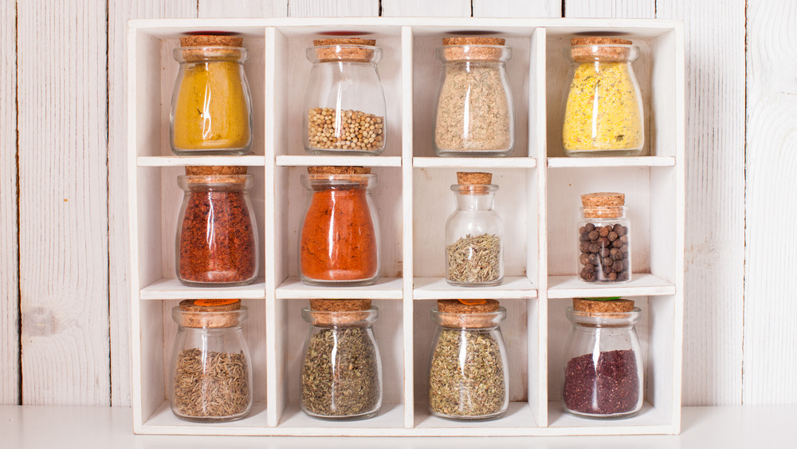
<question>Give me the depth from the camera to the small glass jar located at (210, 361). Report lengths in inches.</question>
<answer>I'd estimate 26.6 inches.</answer>
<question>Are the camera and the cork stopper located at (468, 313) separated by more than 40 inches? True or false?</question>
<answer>False.</answer>
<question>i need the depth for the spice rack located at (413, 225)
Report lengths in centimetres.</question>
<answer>Estimated at 67.9 centimetres.</answer>
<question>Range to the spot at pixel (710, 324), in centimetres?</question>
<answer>Somewhere near 74.3 centimetres.</answer>
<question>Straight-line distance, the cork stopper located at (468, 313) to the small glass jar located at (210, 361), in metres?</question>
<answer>Somewhere around 0.178 metres.</answer>
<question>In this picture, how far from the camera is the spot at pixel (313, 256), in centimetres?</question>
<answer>Close to 67.8 centimetres.</answer>
